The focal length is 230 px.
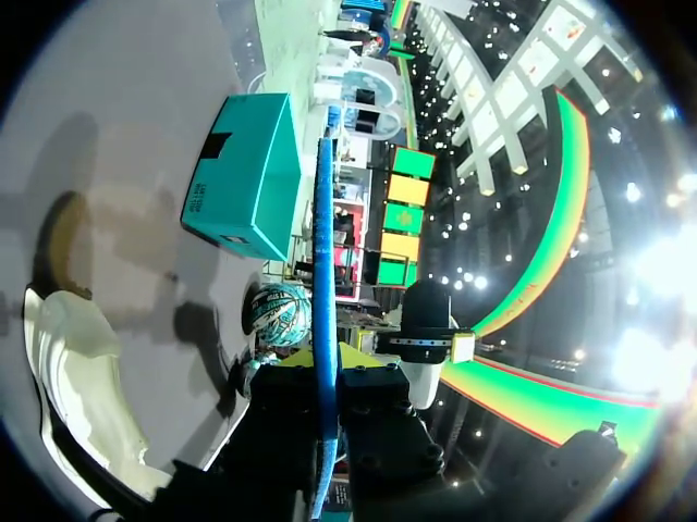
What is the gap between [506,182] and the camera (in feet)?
14.002

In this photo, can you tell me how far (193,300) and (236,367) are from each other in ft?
1.288

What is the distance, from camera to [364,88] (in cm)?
443.9

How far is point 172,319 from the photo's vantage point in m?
0.318

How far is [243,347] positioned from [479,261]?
5773mm

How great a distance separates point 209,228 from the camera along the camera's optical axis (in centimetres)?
36.2

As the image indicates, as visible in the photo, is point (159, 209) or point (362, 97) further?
point (362, 97)

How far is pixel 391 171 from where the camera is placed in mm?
6571

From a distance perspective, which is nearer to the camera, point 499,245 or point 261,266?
point 261,266

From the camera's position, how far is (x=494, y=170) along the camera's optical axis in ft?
15.199

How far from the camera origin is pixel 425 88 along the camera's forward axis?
6.949 meters

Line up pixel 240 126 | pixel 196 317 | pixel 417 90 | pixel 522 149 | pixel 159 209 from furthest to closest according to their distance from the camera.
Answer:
pixel 417 90 > pixel 522 149 > pixel 196 317 > pixel 240 126 > pixel 159 209

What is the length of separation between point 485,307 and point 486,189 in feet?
9.400

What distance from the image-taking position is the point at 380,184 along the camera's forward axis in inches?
264.97

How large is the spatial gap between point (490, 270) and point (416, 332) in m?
5.558

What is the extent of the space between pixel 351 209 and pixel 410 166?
2316 millimetres

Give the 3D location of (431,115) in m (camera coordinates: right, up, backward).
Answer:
(3.443, 5.496, -7.015)

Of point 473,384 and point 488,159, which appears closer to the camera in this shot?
point 473,384

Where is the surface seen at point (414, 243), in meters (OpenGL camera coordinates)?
(2.358, 0.558, -7.167)

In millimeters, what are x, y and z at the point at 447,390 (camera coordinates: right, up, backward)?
(2942, -3633, -5169)

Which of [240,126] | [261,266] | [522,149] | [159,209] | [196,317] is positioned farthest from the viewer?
[522,149]

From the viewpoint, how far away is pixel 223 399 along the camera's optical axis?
0.533 meters

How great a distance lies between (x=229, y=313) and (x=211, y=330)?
0.371 feet
